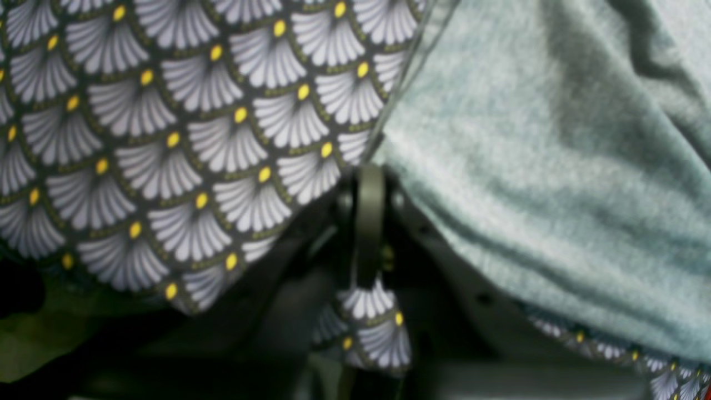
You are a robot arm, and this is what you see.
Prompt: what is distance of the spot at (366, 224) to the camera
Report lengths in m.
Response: 0.097 m

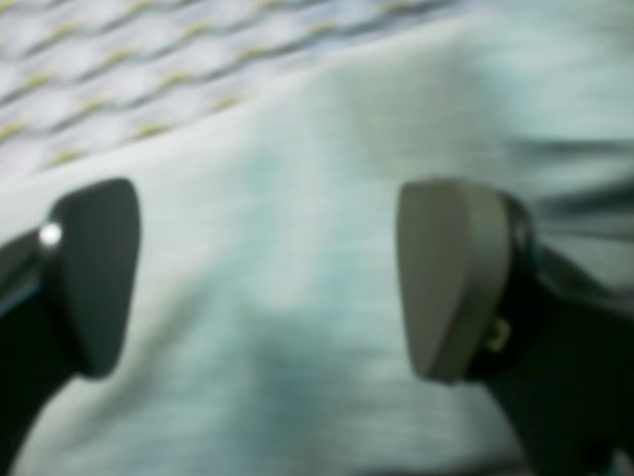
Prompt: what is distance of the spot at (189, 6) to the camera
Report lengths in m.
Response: 0.207 m

